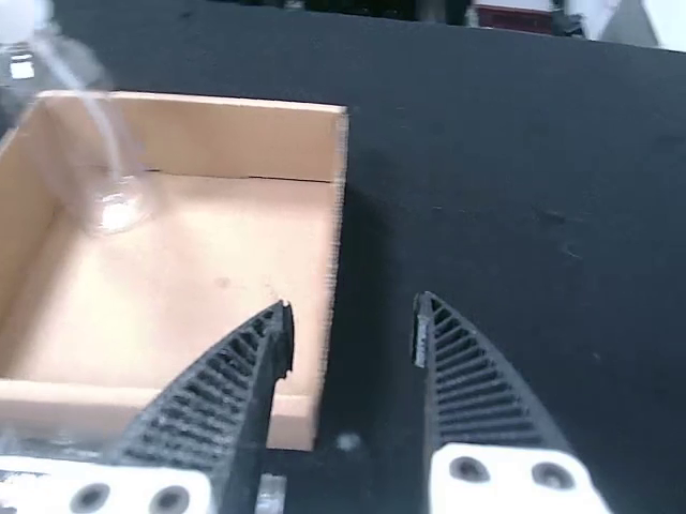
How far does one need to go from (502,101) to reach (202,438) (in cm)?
28.6

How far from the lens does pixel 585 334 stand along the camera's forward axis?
0.215 m

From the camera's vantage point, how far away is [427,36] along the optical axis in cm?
34.7

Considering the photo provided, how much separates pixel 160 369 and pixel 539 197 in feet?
0.678

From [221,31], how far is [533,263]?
0.265m

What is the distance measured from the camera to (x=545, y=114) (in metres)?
0.301

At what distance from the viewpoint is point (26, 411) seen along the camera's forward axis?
162 mm

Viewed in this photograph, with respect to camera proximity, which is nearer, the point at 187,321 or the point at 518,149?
the point at 187,321

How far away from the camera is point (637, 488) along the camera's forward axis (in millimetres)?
179

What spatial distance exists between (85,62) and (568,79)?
285mm

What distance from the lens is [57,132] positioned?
0.196m

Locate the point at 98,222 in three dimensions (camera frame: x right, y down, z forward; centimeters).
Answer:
(-11.5, -1.4, 23.4)

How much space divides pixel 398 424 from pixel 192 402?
120 millimetres

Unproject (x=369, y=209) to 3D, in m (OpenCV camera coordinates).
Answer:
(0.017, -0.022, 0.256)

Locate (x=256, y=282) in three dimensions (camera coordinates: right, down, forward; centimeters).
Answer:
(-3.8, 1.4, 22.7)

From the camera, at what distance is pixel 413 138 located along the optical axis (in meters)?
0.287

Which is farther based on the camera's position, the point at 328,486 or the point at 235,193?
the point at 235,193

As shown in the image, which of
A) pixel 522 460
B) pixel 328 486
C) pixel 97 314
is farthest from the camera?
pixel 97 314

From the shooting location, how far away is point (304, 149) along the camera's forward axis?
239mm

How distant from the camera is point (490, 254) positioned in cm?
24.0

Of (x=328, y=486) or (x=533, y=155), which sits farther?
(x=533, y=155)

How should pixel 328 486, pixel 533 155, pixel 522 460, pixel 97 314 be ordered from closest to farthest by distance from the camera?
1. pixel 522 460
2. pixel 328 486
3. pixel 97 314
4. pixel 533 155

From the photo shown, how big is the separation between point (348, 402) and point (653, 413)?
123 millimetres
